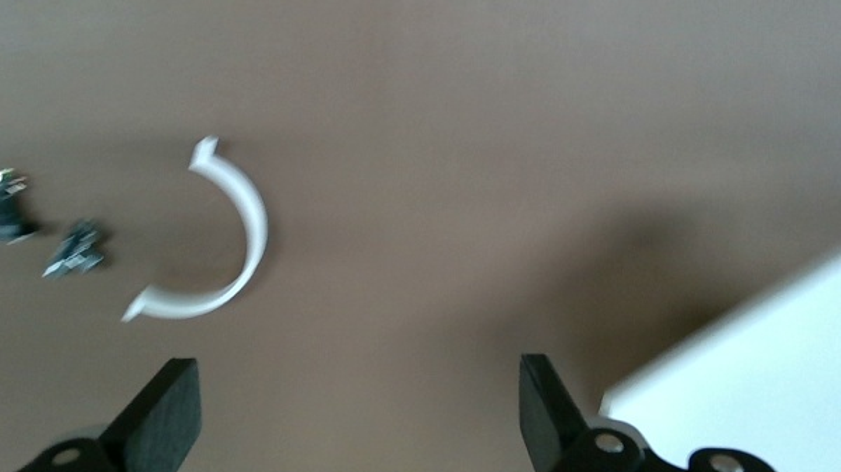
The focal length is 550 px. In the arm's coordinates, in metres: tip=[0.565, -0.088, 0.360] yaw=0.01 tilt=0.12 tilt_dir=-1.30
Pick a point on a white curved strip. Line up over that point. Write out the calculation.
White curved strip: pixel (157, 303)
Spot straight below the gripper: (374, 149)
Error right in the image ≈ -0.218 m
Error up in the image ≈ -0.147 m
Image right, in the arm's axes = (cos(yaw), sin(yaw)) = (cos(0.01), sin(0.01)) = (1.000, 0.010)
Image up, in the arm's axes = (-sin(yaw), cos(yaw)) = (-0.010, 1.000)
Move = error right × image right + error up × image up = -0.218 × (1.000, 0.010) + (-0.147) × (-0.010, 1.000) = (-0.217, -0.149) m
Goal = tip + move = (0.565, -0.088) + (-0.217, -0.149) = (0.348, -0.237) m
Length of the move = √((-0.217)² + (-0.149)²) = 0.263 m
Lined up before the move (within 0.02 m)? 0.263 ≥ 0.02, so no
